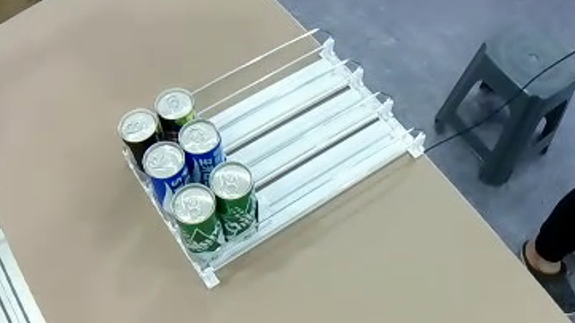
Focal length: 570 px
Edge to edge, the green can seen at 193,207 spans 5 cm.
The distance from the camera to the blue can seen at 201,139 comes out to 69 cm.
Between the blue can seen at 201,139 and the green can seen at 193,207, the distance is 9 cm.
